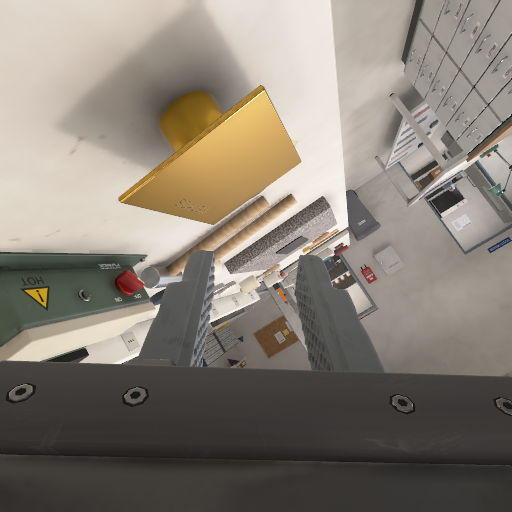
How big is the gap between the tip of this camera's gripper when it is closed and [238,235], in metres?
0.627

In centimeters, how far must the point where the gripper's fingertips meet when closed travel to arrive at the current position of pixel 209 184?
16.9

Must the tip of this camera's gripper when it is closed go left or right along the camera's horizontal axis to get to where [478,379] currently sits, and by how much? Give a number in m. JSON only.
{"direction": "right", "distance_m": 0.047}

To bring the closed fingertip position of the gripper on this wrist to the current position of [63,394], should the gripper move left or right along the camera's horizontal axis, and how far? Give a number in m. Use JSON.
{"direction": "left", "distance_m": 0.035}

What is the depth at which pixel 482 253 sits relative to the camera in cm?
648.4

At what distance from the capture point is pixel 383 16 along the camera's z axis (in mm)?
2085

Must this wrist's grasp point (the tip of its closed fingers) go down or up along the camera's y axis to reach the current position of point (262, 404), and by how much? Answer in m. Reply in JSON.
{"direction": "down", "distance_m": 0.020}

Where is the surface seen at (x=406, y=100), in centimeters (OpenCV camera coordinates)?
(155.6, -160.8, 375.9)

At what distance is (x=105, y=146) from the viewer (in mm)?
297

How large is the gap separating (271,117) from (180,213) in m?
0.123

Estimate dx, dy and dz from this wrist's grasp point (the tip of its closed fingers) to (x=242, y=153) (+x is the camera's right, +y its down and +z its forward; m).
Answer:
(-0.011, -0.090, 0.130)

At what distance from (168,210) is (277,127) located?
0.114 meters

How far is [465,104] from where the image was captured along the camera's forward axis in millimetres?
2241

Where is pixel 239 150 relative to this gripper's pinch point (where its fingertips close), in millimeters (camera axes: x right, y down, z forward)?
(-13, -90, 122)

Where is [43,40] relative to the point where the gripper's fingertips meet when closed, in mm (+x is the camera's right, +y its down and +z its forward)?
(-112, -121, 28)

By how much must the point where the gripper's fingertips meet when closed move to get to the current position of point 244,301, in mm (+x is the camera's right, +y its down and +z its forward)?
(-67, 260, 1969)

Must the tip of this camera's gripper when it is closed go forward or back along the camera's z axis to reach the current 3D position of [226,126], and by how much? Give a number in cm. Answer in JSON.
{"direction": "forward", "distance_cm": 7.8}

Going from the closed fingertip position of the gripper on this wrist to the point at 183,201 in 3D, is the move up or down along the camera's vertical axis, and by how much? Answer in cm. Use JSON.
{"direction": "up", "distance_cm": 5.4}

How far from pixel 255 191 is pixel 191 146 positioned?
0.166m

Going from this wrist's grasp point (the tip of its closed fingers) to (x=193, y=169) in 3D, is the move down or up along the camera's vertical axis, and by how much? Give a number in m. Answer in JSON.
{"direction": "up", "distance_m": 0.072}
